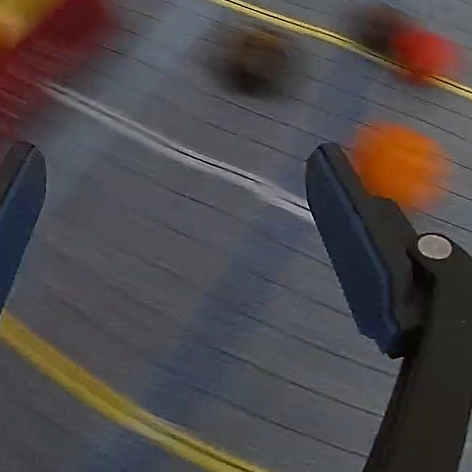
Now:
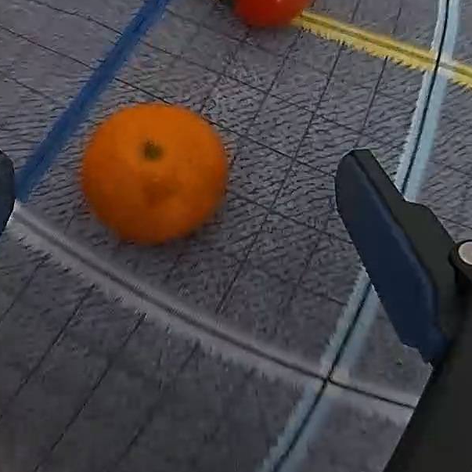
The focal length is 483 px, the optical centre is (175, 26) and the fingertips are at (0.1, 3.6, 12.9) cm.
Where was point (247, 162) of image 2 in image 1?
[455, 175]
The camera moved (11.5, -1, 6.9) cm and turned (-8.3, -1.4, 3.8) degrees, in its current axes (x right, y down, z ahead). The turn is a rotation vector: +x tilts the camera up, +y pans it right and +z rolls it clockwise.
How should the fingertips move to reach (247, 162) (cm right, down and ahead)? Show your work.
In image 1: (455, 175)
Lens distortion: too large to triangulate
Depth by eye ≈ 13.7 cm
Right of the camera ≈ 2.1 cm
Down from the camera ≈ 4.0 cm
Offset = (right, down, depth) - fingertips = (2.1, 4.0, 13.7) - (0.1, 3.6, 12.9) = (2.0, 0.4, 0.8) cm
Would closing now pinch that exact spot? maybe
